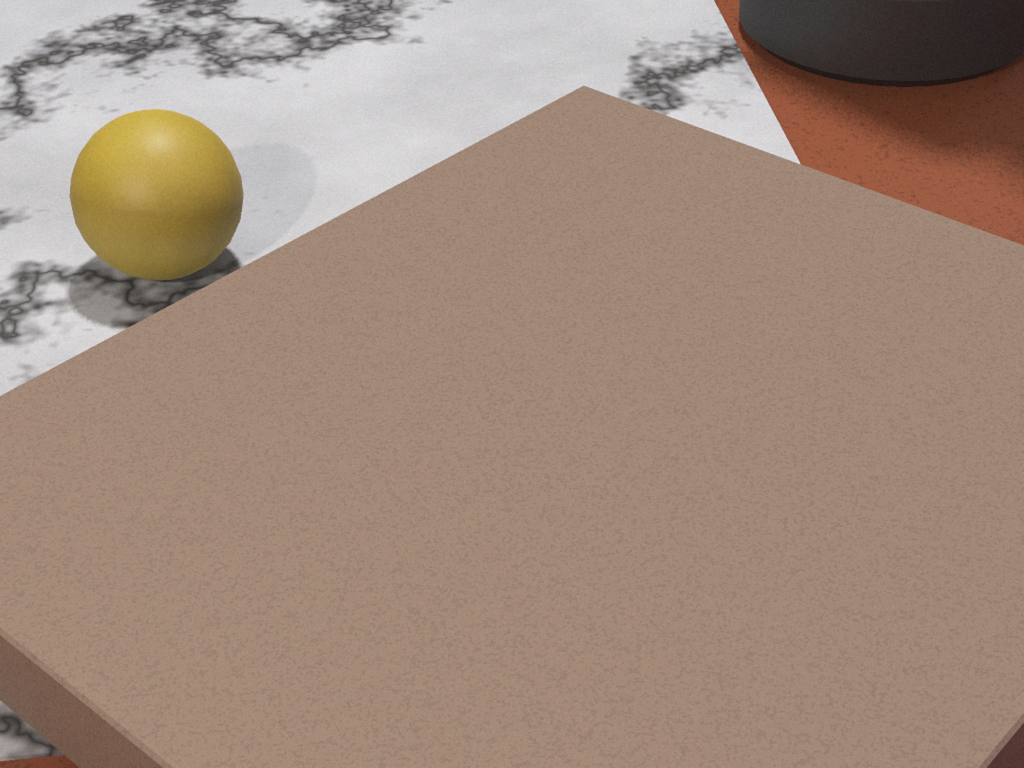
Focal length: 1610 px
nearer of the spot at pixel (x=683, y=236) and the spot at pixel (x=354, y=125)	The spot at pixel (x=683, y=236).
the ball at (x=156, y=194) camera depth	15.9 inches.
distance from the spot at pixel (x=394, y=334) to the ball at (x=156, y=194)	3.2 inches.
